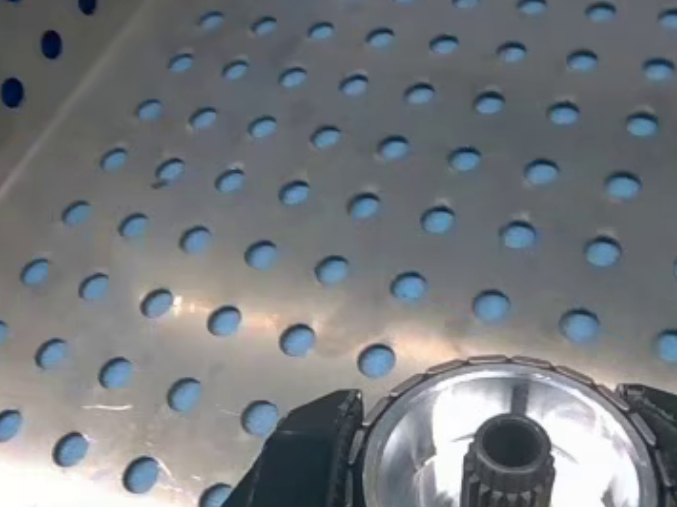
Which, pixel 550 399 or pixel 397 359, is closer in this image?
pixel 550 399

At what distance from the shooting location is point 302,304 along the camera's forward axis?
0.146m

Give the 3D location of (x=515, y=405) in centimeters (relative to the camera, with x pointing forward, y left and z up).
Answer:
(8.5, -2.0, -1.7)

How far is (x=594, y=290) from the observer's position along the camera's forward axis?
0.133 m

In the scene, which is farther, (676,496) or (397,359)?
(397,359)

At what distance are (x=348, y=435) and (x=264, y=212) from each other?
0.083 m

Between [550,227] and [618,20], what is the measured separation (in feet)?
0.197

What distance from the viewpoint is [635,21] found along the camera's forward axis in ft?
0.558

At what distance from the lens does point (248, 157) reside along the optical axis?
0.564 ft

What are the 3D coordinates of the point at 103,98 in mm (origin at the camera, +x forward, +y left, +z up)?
(195, 57, 37)

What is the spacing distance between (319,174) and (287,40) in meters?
0.046

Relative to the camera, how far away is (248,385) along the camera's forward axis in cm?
13.8

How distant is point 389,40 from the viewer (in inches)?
7.32

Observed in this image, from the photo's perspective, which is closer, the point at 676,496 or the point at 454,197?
the point at 676,496

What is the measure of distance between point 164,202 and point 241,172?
0.058 feet

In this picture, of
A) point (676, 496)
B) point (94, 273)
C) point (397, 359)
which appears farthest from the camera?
point (94, 273)

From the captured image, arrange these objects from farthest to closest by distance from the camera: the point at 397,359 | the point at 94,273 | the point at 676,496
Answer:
the point at 94,273 > the point at 397,359 > the point at 676,496

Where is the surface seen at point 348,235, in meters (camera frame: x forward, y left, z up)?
(0.153, -0.002, 0.003)

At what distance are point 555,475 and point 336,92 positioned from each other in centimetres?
11.8

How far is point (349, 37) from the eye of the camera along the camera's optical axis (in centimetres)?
18.8

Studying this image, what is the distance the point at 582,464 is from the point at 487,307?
2.35 inches

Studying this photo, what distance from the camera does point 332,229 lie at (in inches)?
6.11

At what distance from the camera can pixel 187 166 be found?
17.5 centimetres
